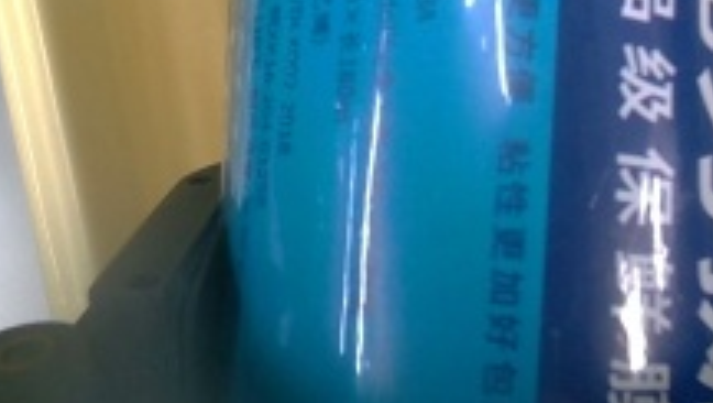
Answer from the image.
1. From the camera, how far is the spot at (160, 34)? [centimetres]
17 centimetres
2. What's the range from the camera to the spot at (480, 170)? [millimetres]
63 millimetres
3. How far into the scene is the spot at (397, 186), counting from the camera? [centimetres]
7 centimetres
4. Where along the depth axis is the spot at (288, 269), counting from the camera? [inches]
3 inches
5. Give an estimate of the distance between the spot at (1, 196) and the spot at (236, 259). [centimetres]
24 centimetres
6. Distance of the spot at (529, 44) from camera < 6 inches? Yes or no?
yes
